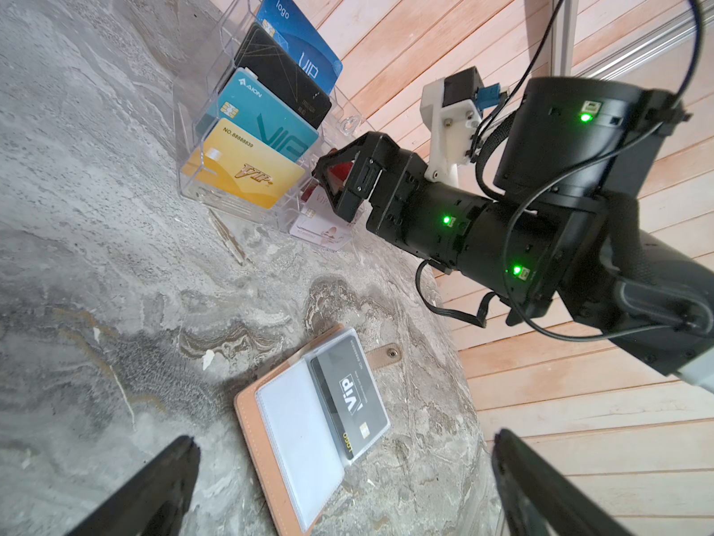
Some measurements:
Could you check if the surface at (638, 244) is closer to the camera than 80 mm?

no

Looking at this photo, what's the depth of the surface at (58, 133)? A rough figure will do.

~165 mm

Could you estimate how far the surface at (83, 116) is from the camera? A rough figure will do.

~179 mm

Can you measure the surface at (638, 244) to the surface at (58, 133)? A rough figure will do.

~332 mm

